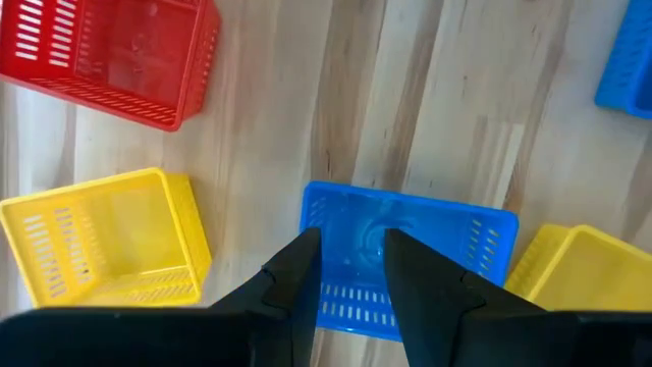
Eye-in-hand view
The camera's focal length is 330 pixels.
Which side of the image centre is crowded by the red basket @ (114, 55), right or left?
left
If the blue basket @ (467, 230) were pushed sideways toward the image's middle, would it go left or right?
left
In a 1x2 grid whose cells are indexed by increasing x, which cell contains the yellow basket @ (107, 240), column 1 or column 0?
column 0
